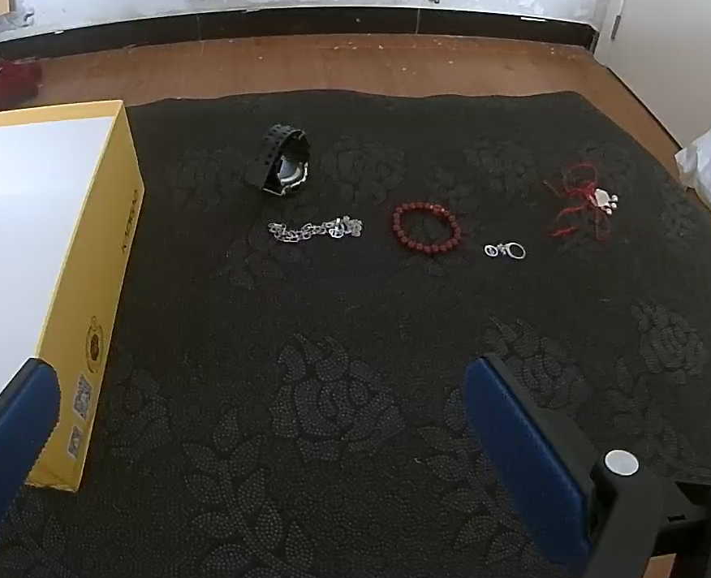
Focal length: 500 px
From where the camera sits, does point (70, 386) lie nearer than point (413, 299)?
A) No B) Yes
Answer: B) Yes
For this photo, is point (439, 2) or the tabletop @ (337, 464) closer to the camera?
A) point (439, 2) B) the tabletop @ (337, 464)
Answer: B) the tabletop @ (337, 464)
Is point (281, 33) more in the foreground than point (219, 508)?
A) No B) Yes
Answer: A) No
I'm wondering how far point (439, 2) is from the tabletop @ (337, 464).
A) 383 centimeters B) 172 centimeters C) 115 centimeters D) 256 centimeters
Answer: B) 172 centimeters
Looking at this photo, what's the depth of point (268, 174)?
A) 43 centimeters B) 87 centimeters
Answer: A) 43 centimeters
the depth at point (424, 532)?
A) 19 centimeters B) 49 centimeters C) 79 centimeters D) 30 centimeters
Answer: D) 30 centimeters
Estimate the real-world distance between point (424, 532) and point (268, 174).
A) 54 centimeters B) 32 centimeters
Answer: B) 32 centimeters
